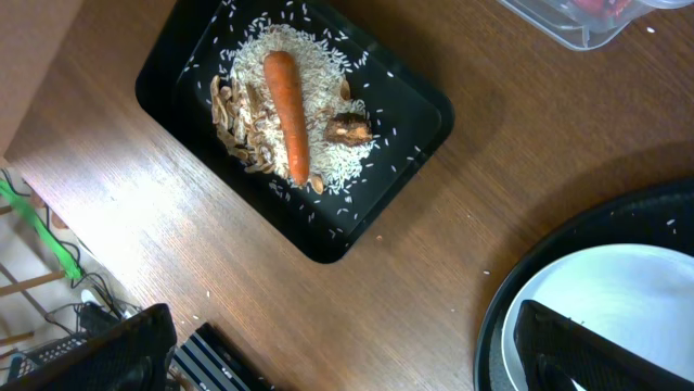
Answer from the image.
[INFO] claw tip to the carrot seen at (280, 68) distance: 275 millimeters
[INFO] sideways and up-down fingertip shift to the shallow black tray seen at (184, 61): left: 173 millimeters; up: 38 millimeters
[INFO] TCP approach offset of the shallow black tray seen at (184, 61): 324 millimeters
